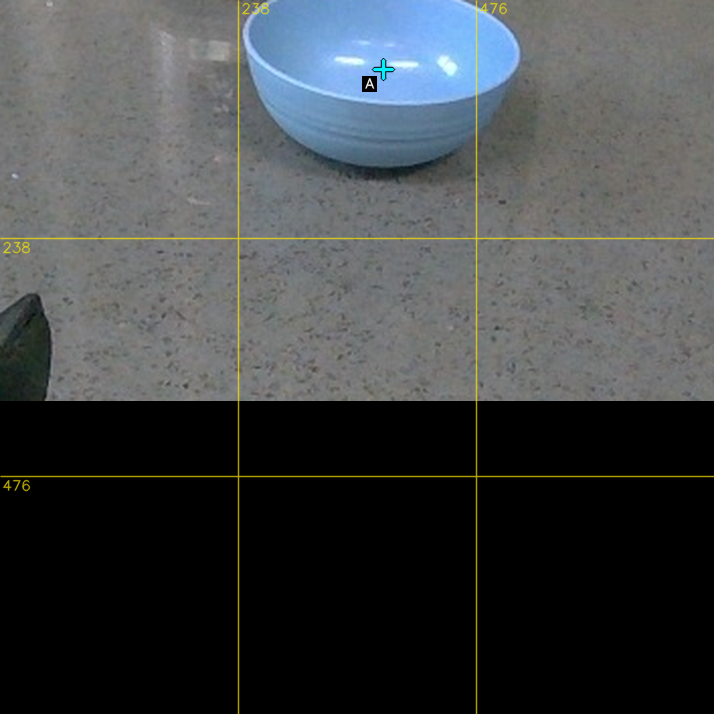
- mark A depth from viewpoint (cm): 46.8
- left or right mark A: right
